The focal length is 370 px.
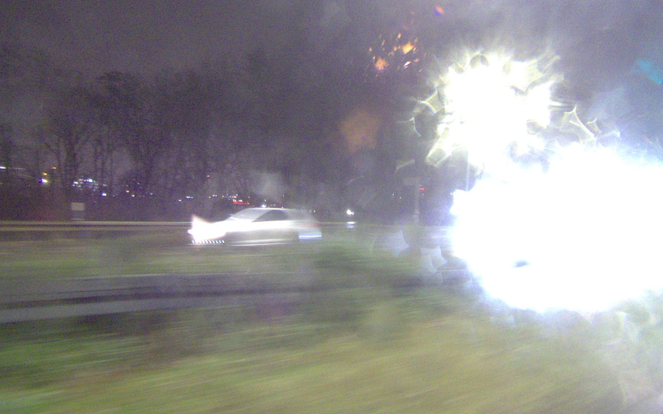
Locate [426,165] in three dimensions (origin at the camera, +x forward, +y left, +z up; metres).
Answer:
(25.62, -6.54, 2.76)

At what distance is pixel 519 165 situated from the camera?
692cm

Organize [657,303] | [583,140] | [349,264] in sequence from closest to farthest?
[349,264] → [657,303] → [583,140]

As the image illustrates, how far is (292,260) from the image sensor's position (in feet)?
12.4

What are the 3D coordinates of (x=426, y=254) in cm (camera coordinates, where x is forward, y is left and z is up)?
(499, -128, -61)

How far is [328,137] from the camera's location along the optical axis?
19.6 metres

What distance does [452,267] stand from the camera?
4.98 m

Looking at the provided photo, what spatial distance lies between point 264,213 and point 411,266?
26.9ft

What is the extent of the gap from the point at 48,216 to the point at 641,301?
17.1 metres

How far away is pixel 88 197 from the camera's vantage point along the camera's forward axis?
47.6 ft

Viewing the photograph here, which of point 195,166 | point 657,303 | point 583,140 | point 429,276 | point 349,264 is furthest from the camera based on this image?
point 583,140

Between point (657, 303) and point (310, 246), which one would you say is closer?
point (310, 246)

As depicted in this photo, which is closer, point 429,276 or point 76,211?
point 429,276

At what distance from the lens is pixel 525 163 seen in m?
6.73

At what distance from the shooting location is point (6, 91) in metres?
1.35

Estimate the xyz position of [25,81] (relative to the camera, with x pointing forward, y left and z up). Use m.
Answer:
(1.46, 1.20, 0.47)

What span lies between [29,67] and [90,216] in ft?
48.4

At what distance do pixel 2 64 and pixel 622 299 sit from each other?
7118 mm

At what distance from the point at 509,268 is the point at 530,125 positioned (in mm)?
2503

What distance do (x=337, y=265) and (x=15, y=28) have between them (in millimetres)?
3117

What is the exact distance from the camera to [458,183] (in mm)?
33508

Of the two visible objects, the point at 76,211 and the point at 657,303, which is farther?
the point at 76,211

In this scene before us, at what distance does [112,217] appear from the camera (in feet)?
49.5
